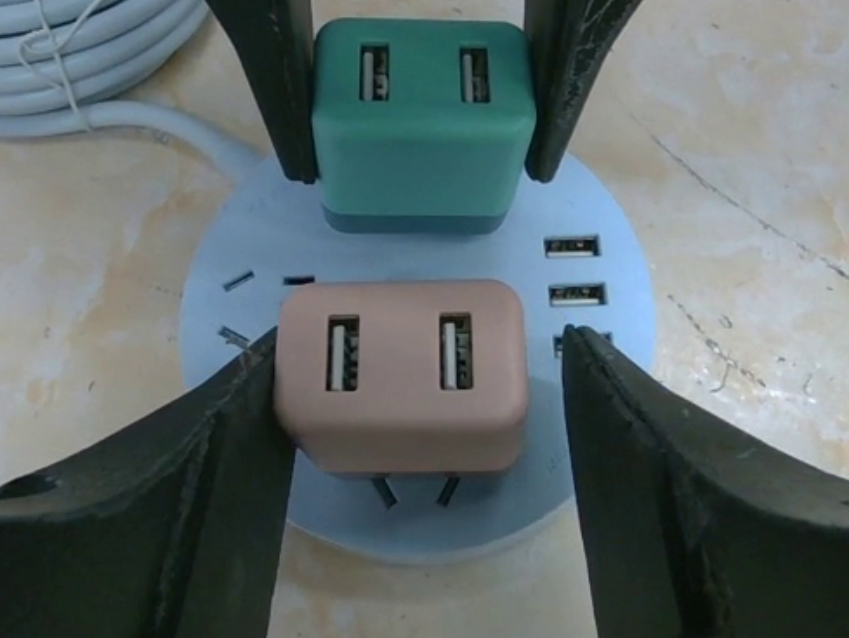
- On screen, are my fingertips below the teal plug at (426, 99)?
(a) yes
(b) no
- a
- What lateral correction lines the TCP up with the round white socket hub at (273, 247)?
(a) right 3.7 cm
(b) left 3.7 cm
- b
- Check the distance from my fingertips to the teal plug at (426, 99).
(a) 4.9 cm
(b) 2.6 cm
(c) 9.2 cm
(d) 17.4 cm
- a
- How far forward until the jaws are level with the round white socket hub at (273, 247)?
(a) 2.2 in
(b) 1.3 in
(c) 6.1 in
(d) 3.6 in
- b
